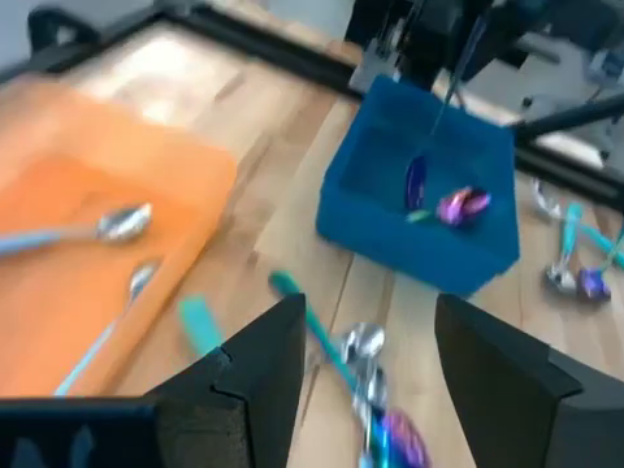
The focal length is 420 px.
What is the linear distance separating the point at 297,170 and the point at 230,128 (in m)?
0.094

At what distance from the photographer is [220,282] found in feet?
1.138

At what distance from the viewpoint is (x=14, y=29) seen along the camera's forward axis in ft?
6.556

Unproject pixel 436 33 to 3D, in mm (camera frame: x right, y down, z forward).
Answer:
(149, -240, 495)

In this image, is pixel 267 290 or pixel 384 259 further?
pixel 384 259

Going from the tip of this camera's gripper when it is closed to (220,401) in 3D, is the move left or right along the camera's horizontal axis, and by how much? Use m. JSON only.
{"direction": "left", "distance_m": 0.028}

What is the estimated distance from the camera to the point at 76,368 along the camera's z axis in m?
0.276

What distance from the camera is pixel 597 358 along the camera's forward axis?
0.393m

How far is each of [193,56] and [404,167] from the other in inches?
12.44

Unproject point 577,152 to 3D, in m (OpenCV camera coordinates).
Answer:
(0.438, -0.134, 0.668)

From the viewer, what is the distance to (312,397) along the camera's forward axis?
0.302 meters

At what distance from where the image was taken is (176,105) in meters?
0.488

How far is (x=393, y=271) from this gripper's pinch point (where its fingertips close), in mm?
301

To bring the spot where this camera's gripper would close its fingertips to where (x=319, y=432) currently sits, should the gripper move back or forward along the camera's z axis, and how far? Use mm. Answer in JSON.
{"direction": "forward", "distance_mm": 177}

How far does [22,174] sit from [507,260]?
1.363 feet

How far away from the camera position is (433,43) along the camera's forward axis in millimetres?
509

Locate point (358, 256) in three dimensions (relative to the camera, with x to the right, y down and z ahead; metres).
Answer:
(0.045, 0.022, 0.404)

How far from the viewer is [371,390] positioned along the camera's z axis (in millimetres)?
302

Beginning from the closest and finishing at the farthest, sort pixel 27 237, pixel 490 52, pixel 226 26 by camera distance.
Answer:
pixel 27 237, pixel 490 52, pixel 226 26

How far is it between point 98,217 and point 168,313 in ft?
0.357

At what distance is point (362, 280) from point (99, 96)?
1.129ft

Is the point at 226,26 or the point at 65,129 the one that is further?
the point at 226,26

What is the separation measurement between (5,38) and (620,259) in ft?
7.979

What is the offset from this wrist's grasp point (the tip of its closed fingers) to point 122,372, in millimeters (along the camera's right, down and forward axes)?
(-140, 72, 174)

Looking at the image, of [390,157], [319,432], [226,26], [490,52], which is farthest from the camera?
[226,26]

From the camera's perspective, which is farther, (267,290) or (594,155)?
(594,155)

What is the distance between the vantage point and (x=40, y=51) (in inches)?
19.74
